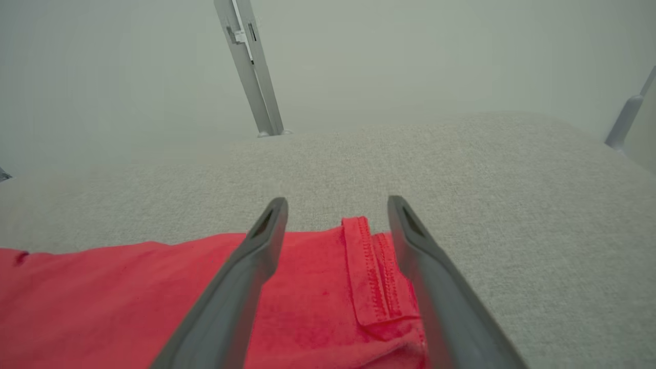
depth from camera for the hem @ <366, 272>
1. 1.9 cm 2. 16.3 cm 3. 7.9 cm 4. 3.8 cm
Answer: 2. 16.3 cm
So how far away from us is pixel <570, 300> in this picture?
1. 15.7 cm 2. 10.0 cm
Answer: 1. 15.7 cm
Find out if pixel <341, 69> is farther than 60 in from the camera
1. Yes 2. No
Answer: 2. No
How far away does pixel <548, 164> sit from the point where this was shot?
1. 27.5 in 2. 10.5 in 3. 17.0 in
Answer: 2. 10.5 in
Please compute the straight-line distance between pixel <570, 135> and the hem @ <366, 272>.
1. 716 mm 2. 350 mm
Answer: 2. 350 mm
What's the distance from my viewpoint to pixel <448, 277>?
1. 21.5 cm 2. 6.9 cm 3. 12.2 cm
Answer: 2. 6.9 cm
